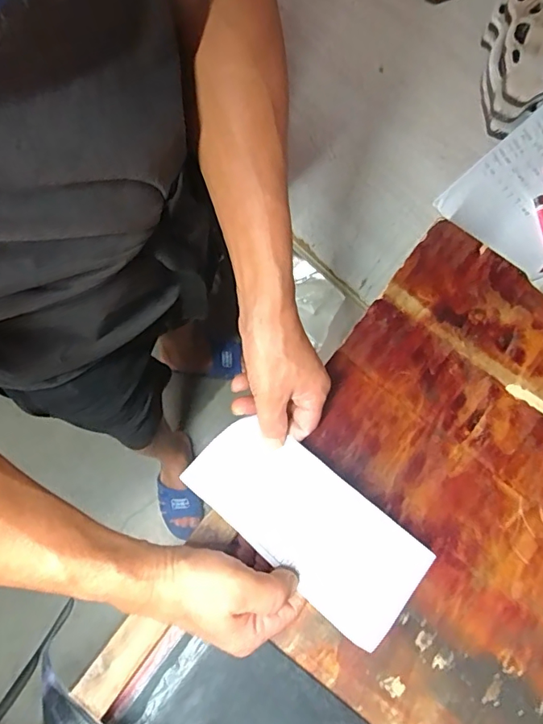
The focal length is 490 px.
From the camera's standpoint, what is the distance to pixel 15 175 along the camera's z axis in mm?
269

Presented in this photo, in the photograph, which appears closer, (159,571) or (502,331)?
(159,571)

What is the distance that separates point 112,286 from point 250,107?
18.9cm

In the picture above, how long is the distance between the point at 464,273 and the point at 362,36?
18.97 inches

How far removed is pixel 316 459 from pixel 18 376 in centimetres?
30.1

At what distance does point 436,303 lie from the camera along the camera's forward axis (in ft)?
1.700

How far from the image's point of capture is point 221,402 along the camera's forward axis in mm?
1280

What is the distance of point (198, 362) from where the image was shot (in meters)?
1.323

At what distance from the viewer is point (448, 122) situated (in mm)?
726

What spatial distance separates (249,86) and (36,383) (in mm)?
365

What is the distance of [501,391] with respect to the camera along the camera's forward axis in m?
0.499

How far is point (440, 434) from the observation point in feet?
1.605

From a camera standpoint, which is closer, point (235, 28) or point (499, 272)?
point (235, 28)

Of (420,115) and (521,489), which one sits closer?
(521,489)

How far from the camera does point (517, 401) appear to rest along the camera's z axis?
49.7cm

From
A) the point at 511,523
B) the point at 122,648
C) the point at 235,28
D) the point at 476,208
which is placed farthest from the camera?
the point at 476,208

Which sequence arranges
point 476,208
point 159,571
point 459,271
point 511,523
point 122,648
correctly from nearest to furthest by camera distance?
point 159,571 < point 122,648 < point 511,523 < point 459,271 < point 476,208

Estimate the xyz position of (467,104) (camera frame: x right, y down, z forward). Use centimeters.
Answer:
(30.7, -40.6, 73.7)

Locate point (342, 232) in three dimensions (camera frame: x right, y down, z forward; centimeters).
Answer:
(10.0, -18.5, 67.4)

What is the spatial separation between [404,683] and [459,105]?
0.764 meters

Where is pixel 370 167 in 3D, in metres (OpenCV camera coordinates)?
(0.145, -0.288, 0.698)

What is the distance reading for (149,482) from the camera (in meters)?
1.269

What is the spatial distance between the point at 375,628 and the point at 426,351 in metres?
0.265
